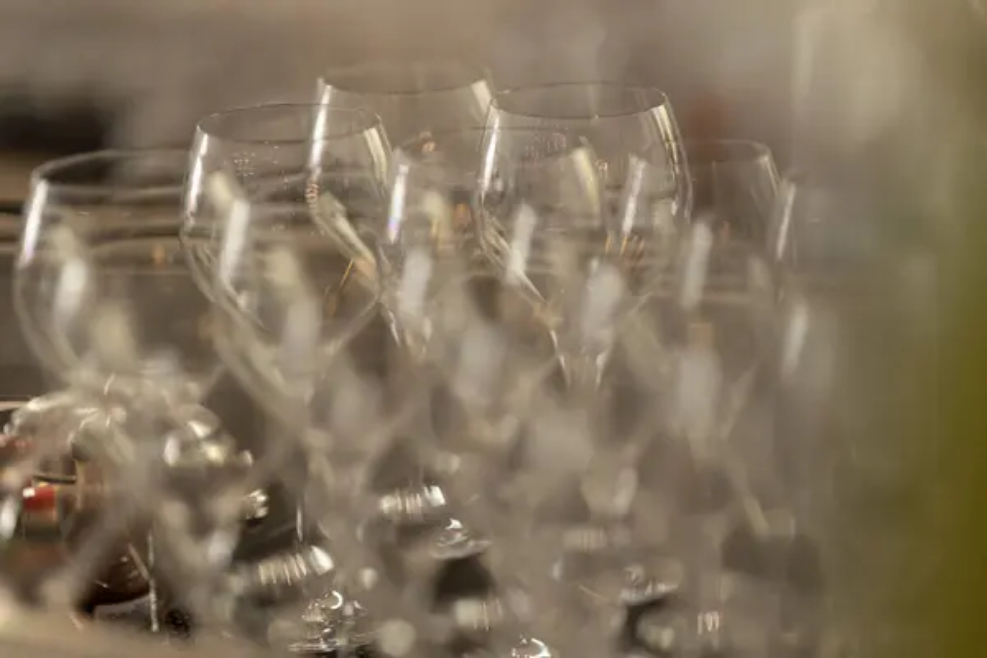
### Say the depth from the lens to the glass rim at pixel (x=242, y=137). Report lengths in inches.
That's 28.5 in.

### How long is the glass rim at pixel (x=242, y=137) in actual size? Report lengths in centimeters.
close to 6.5 cm

